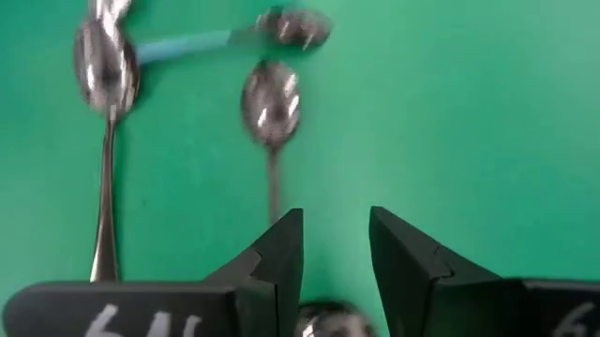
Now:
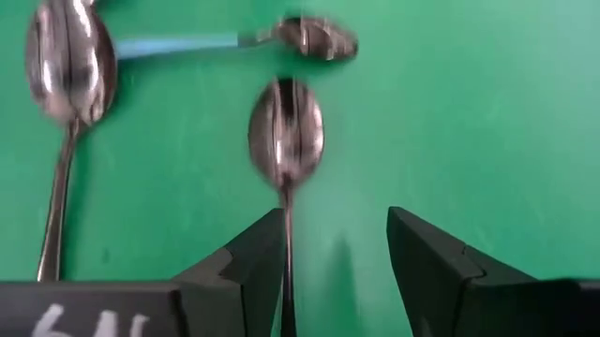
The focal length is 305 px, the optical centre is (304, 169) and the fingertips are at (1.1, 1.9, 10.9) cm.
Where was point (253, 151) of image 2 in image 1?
[245, 121]
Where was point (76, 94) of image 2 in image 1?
[111, 91]
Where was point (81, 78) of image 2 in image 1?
[114, 79]
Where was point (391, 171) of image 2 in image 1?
[356, 135]
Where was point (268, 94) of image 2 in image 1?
[253, 77]
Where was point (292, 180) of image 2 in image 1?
[274, 142]
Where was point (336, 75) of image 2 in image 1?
[310, 58]
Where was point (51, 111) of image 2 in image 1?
[94, 105]
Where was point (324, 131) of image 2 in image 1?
[301, 103]
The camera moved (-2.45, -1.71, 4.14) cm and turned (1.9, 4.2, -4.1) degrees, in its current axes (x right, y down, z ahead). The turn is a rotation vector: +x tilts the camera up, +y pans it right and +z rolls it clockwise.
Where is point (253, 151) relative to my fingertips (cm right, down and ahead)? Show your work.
In image 1: (245, 121)
Lens distortion: small
Without the rotation = (245, 121) rotated by (-1.9, -4.2, 4.1) degrees = (225, 126)
Shift in x = 225 - 253 = -28 px
Pixels from centre = 225 - 304 = -79 px
Depth = (focal length × move right - pixels from centre × move ahead) / shift = (305 × (-2.45) - (-79) × 4.14) / (-28) = (-747.25 - (-327.06)) / (-28) = -420.19 / (-28) = 15.0 cm
Right of the camera = (x - centre x) × depth / focal length = (253 - 304) × 15.0 / 305 = -2.5 cm
Down from the camera = (y - centre y) × depth / focal length = (151 - 169) × 15.0 / 305 = -0.9 cm
Offset = (right, down, depth) - fingertips = (-2.5, -0.9, 15.0) - (1.1, 1.9, 10.9) = (-3.6, -2.8, 4.1) cm
Is that point where the fingertips would close? no
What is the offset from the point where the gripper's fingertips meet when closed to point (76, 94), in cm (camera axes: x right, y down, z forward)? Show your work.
In image 1: (111, 91)
Lens distortion: small
Without the rotation = (111, 91) rotated by (-1.9, -4.2, 4.1) degrees = (86, 83)
Shift in y = 83 - 94 = -11 px
Pixels from centre = 83 - 169 = -86 px
Depth = (focal length × move down - pixels from centre × move ahead) / shift = (305 × (-1.71) - (-86) × 4.14) / (-11) = (-521.55 - (-356.04)) / (-11) = -165.51 / (-11) = 15.0 cm
Right of the camera ≈ -11.4 cm
Down from the camera ≈ -3.8 cm
Offset = (right, down, depth) - fingertips = (-11.4, -3.8, 15.0) - (1.1, 1.9, 10.9) = (-12.5, -5.7, 4.1) cm
Is that point where the fingertips would close? no
